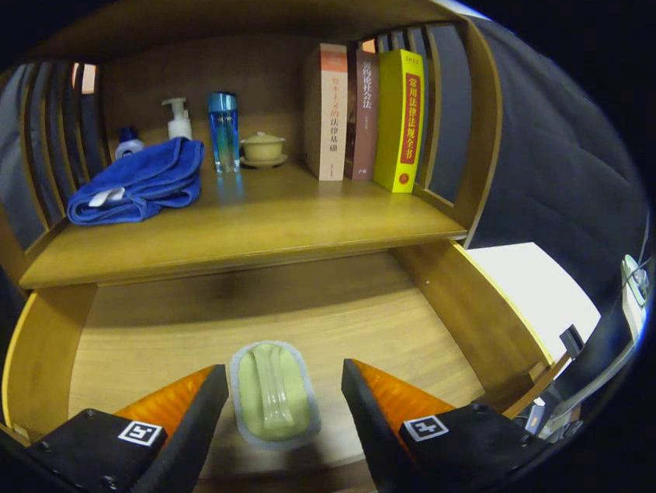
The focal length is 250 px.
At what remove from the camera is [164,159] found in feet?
0.874

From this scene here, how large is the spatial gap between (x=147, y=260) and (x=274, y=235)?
0.120 m

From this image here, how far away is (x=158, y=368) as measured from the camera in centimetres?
20.3

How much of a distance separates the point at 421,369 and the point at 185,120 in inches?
23.09

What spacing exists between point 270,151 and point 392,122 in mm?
217

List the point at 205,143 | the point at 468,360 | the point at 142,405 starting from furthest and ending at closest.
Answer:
the point at 205,143 > the point at 468,360 > the point at 142,405

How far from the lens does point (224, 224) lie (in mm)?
246

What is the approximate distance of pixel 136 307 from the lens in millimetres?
265

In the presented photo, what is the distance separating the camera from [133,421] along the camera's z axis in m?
0.048

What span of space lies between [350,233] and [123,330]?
0.313 m

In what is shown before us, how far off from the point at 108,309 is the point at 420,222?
0.440m

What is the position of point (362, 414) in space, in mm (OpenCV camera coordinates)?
(21, 87, 93)

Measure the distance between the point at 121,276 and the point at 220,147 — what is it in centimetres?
34.3

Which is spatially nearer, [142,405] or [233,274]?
[142,405]

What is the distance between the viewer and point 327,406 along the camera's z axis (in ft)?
0.678

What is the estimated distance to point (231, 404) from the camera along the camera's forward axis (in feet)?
0.623

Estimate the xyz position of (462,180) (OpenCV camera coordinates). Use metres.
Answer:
(0.174, -0.099, 0.282)

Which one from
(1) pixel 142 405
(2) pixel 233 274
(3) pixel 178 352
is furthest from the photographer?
(2) pixel 233 274

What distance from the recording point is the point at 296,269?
0.374 m

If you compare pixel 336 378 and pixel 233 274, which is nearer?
pixel 336 378

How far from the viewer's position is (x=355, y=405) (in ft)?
0.350

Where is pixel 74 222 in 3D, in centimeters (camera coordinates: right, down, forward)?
(-33.5, -5.1, 21.2)

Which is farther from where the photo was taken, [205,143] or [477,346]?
[205,143]
